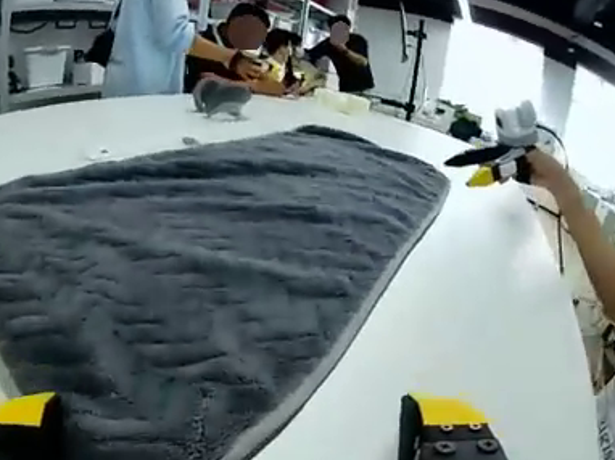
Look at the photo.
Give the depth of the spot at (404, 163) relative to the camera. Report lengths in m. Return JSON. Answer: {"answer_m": 0.618}
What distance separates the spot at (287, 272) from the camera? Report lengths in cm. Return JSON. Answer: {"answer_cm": 21.6}
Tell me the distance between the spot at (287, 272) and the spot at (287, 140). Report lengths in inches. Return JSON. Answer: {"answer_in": 15.9}
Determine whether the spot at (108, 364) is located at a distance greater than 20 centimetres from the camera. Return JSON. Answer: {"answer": false}
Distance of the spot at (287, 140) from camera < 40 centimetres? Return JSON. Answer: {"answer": false}
